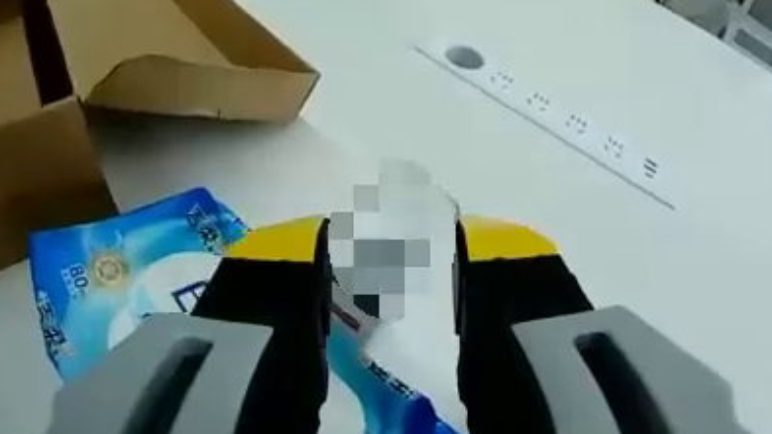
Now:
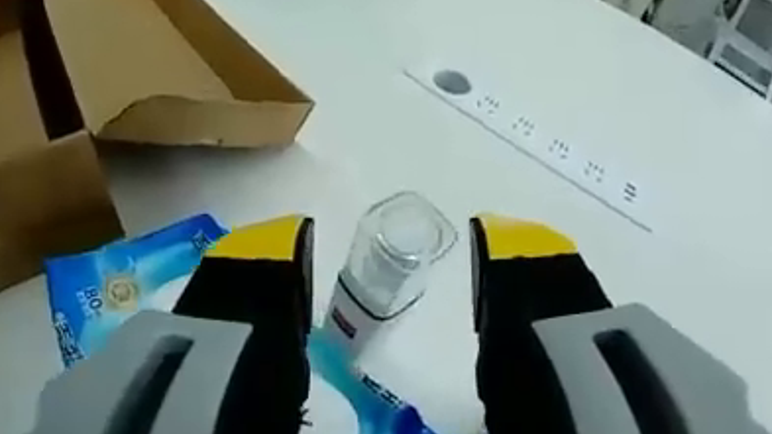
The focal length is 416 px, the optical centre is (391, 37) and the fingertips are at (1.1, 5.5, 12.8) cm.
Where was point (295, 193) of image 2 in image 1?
[299, 169]
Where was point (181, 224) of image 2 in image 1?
[176, 198]
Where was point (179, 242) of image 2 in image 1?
[173, 217]
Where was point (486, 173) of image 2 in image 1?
[499, 147]
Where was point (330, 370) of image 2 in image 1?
[336, 359]
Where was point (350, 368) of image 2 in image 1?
[356, 354]
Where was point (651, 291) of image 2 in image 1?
[667, 273]
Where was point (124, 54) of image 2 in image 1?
[123, 30]
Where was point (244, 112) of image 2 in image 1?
[242, 78]
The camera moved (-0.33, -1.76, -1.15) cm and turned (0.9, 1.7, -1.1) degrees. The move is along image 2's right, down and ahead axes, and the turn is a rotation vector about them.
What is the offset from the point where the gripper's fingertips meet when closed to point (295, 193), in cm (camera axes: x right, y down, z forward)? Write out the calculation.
In image 1: (299, 169)
Lens distortion: too large to triangulate
Estimated depth ≈ 26.1 cm
Right of the camera ≈ -6.5 cm
Down from the camera ≈ 10.5 cm
Offset = (right, down, depth) - fingertips = (-6.5, 10.5, 26.1) - (1.1, 5.5, 12.8) = (-7.6, 5.0, 13.3) cm
Between the fingers? no
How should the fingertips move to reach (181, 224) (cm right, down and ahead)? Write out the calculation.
In image 1: (176, 198)
Lens distortion: too large to triangulate
Estimated depth ≈ 17.6 cm
Right of the camera ≈ -10.7 cm
Down from the camera ≈ 9.5 cm
Offset = (right, down, depth) - fingertips = (-10.7, 9.5, 17.6) - (1.1, 5.5, 12.8) = (-11.8, 4.0, 4.8) cm
Between the fingers? no
